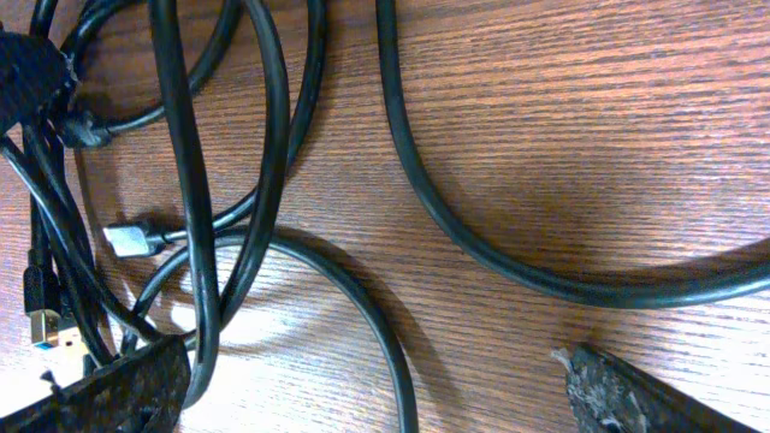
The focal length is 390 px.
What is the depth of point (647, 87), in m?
0.091
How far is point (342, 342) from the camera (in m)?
0.128
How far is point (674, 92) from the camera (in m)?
0.089
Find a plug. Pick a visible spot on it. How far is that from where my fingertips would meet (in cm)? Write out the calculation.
Where the fingertips would meet: pixel (380, 358), depth ≈ 9.5 cm
Plug: pixel (135, 239), depth ≈ 15.8 cm
Ahead = object depth - fingertip depth = 15.8 - 9.5 = 6.3 cm
Right of the fingertips ≈ -10.0 cm
Down from the fingertips ≈ -2.5 cm
Straight-line distance = √(ahead² + right² + down²) = √(6.3² + (-10.0)² + (-2.5)²) = 12.1 cm
